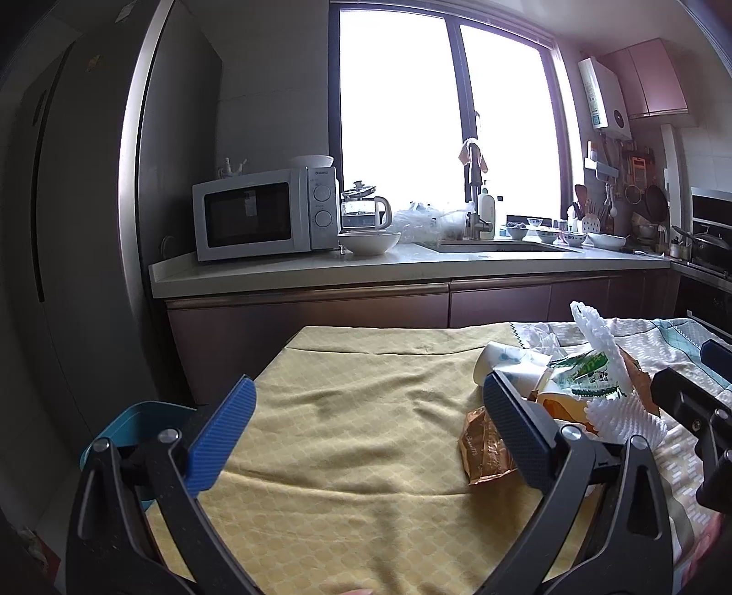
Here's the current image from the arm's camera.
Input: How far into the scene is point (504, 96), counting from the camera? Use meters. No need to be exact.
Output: approximately 1.16 m
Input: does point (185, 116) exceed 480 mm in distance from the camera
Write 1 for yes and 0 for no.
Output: 1
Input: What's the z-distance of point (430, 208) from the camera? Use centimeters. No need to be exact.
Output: approximately 111 cm
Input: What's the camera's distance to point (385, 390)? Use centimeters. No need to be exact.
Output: approximately 30 cm
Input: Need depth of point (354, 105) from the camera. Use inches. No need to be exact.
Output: approximately 44 in
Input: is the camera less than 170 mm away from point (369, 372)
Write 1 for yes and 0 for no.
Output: 0
